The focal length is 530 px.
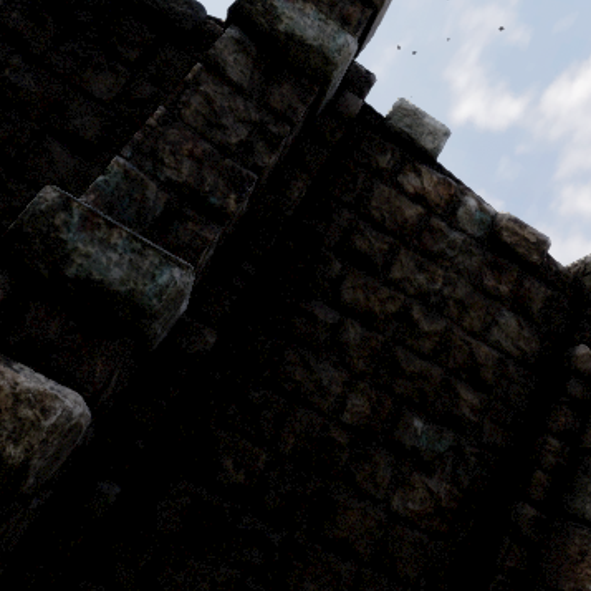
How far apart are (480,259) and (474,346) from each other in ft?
3.04

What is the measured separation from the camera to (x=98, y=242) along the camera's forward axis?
2703mm

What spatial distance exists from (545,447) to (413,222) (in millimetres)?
2422

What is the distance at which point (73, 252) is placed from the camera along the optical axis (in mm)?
2646

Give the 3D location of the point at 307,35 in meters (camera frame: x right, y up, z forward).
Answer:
(0.07, 1.79, 4.09)

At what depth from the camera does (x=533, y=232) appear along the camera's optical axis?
222 inches

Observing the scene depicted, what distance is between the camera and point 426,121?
5.70 m

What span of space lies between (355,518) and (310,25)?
3746 millimetres

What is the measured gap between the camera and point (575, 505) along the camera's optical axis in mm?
4295

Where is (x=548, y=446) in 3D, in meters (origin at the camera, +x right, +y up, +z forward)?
(2.25, -1.35, 4.62)

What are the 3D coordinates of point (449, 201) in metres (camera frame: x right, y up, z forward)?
(1.54, 0.91, 5.58)

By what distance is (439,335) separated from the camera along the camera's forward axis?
502cm

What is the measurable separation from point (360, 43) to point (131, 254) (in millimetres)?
3159

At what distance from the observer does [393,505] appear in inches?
170

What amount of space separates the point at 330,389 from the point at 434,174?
2537 millimetres

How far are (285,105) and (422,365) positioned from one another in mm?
2477

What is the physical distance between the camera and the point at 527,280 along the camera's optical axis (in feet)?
18.2

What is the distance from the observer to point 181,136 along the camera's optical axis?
3541 mm
